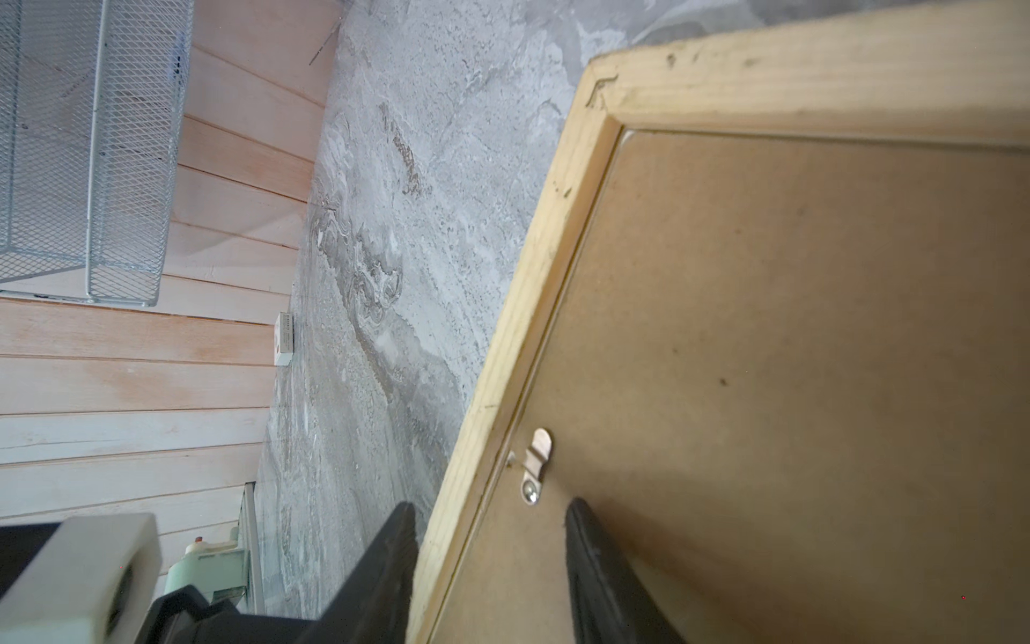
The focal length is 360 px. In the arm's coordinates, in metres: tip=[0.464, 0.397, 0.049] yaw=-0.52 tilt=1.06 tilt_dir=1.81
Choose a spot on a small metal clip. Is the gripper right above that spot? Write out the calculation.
Small metal clip: at (538, 452)
Going straight down, the gripper lands at: (540, 506)
Offset right in the image ≈ 0.000 m
Offset up in the image ≈ 0.014 m
Image right, in the arm's axes = (cos(yaw), sin(yaw)) = (cos(-0.52), sin(-0.52)) = (0.868, -0.497)
Image up, in the arm's axes = (-sin(yaw), cos(yaw)) = (0.497, 0.868)
Move = offset right × image right + offset up × image up = 0.000 × (0.868, -0.497) + 0.014 × (0.497, 0.868) = (0.007, 0.012) m
Goal = tip + move = (0.464, 0.397) + (0.007, 0.012) = (0.471, 0.409) m
Distance to move = √(0.007² + 0.012²) = 0.014 m
Lined up (within 0.02 m)? 0.014 < 0.02, so yes
